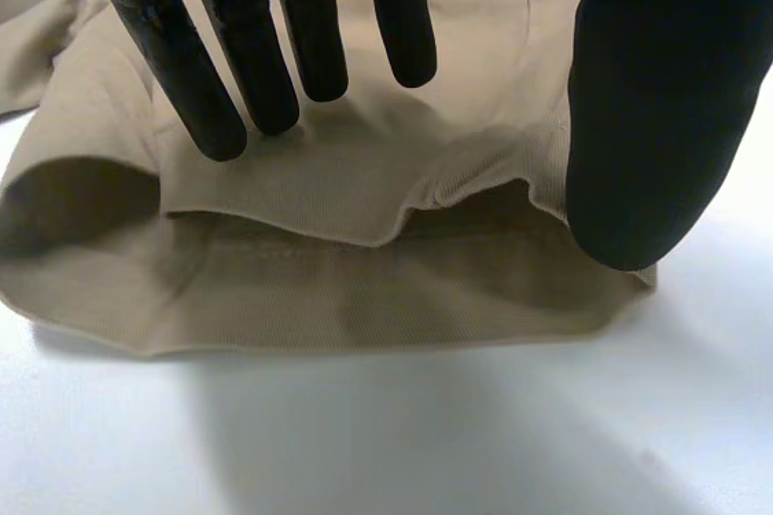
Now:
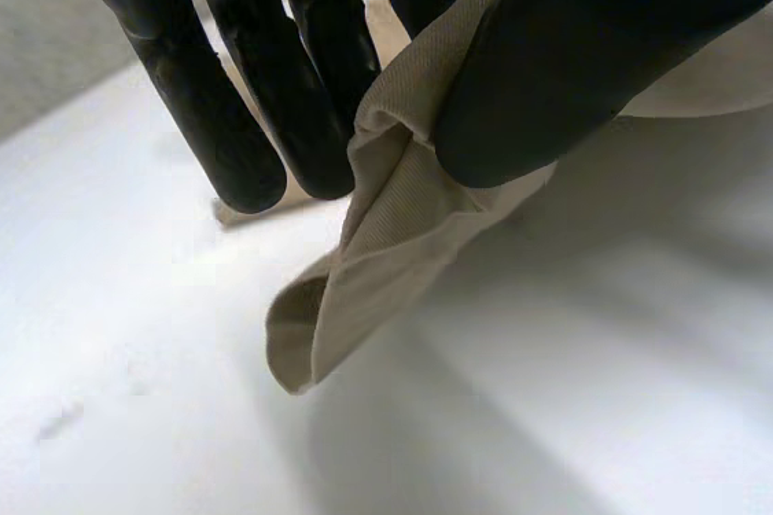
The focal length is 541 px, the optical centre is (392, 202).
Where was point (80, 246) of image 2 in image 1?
out of view
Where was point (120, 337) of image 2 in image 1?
out of view
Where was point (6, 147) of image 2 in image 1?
out of view
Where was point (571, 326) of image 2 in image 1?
[398, 433]
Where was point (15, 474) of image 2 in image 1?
out of view
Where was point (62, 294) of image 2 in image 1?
out of view
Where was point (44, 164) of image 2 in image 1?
out of view
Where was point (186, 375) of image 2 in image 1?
out of view
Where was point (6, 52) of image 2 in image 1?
out of view
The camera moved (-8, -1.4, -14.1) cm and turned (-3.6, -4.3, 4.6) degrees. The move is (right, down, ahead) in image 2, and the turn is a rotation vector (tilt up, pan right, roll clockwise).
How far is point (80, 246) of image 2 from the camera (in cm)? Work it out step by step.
Same point in image 1: out of view, so can't triangulate
Estimated depth ~ 47.3 cm
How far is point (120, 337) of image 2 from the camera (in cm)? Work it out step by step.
Same point in image 1: out of view, so can't triangulate
Estimated depth ~ 38.1 cm
